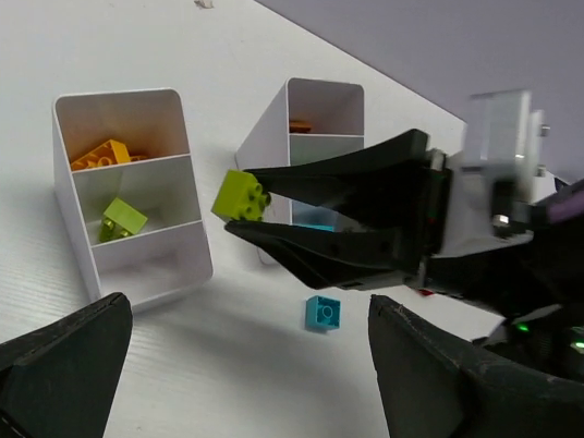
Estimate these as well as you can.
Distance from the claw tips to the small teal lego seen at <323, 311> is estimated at 33.3 centimetres.
